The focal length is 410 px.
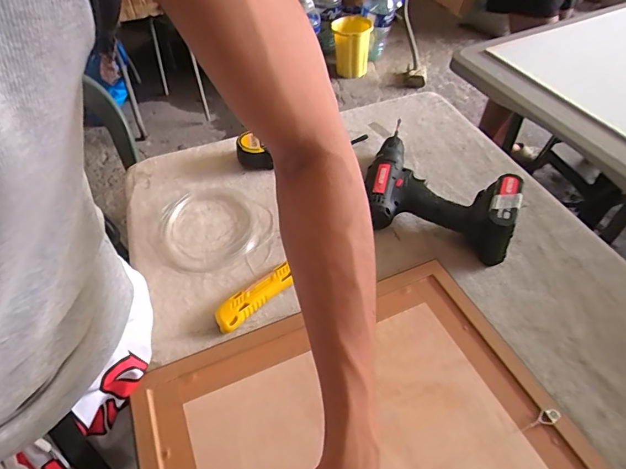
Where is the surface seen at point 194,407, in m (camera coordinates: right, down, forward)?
(-0.121, 0.176, 0.422)

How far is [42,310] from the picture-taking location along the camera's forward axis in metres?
0.291

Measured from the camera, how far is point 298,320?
0.480 meters

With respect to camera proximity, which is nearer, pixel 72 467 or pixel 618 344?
pixel 72 467

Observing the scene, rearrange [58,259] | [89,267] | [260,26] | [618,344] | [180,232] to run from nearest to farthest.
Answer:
[260,26] → [58,259] → [89,267] → [618,344] → [180,232]

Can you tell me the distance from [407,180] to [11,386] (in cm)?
51.5

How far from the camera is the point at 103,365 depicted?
0.394m

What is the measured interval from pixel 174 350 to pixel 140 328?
0.051 meters

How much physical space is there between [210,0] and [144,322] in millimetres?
350

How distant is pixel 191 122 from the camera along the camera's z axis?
2231mm

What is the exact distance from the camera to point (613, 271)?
0.524 metres

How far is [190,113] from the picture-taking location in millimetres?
2276

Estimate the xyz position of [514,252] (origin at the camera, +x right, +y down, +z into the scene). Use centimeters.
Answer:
(27.0, 2.4, 55.7)

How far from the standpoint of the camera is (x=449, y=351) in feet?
1.481

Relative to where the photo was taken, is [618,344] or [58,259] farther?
[618,344]

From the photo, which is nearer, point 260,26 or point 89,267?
point 260,26

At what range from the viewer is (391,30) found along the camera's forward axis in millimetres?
2563

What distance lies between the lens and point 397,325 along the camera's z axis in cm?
47.5

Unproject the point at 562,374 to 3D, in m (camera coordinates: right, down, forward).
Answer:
(0.264, 0.149, 0.439)

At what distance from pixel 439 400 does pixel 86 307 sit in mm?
342

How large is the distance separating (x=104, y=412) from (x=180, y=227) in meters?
0.269

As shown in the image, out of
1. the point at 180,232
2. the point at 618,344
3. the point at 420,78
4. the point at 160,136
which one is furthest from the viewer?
the point at 420,78

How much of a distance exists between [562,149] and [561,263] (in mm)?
1261
